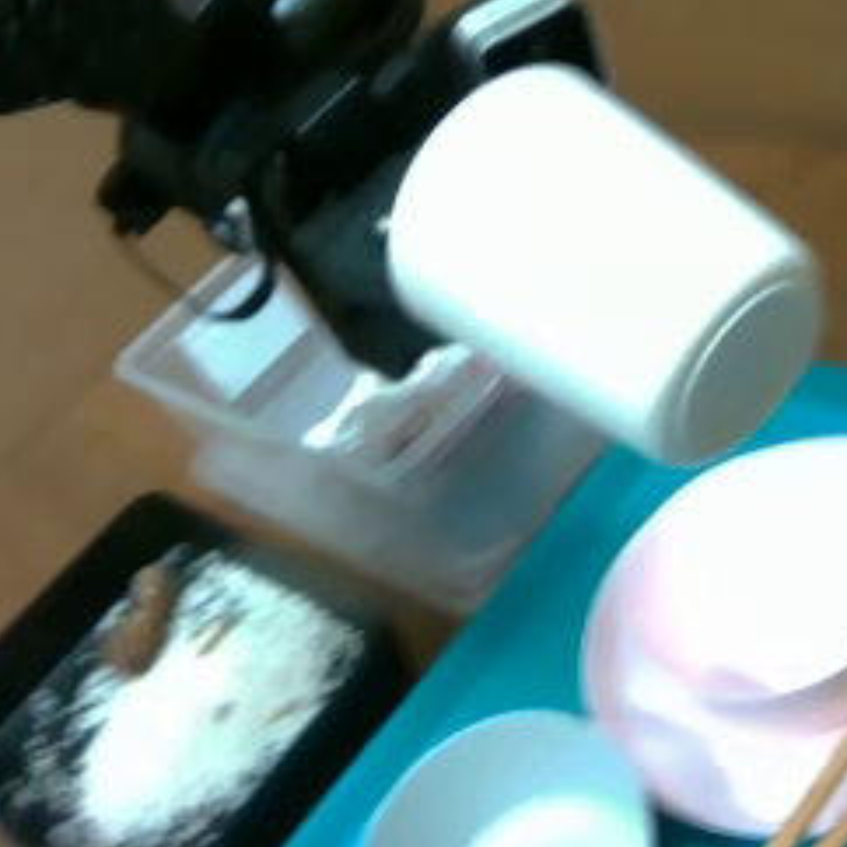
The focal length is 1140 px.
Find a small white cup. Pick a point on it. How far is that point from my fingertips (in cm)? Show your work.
Where the fingertips would meet: pixel (520, 744), depth ≈ 9.5 cm
Small white cup: pixel (582, 257), depth ≈ 24.1 cm
Forward = object depth − fingertip depth = 24.1 − 9.5 = 14.6 cm
Right of the fingertips ≈ 1.3 cm
Down from the fingertips ≈ -5.0 cm
Straight-line distance = √(forward² + right² + down²) = √(14.6² + 1.3² + (-5.0)²) = 15.5 cm
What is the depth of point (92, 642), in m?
0.68
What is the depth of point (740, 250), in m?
0.24
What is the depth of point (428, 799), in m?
0.44
